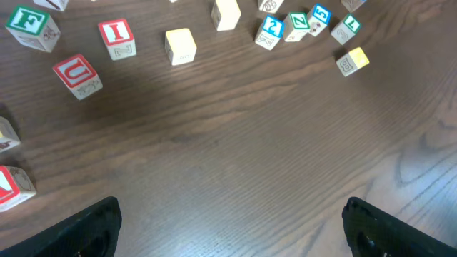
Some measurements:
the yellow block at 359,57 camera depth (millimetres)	364
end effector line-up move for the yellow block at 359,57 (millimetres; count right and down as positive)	[205, -13]
